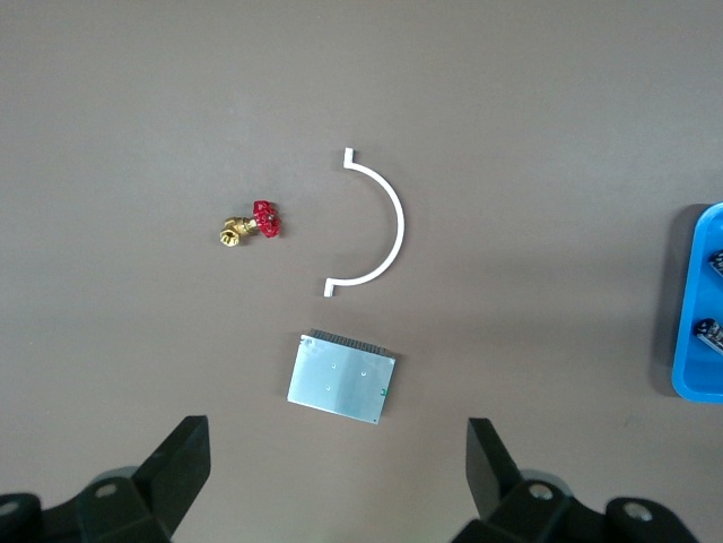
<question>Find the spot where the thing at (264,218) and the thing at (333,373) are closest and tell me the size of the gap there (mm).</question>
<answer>138 millimeters</answer>
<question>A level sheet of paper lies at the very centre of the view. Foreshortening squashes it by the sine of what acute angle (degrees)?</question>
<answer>81°</answer>
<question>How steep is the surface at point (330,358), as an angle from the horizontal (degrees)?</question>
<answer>1°</answer>
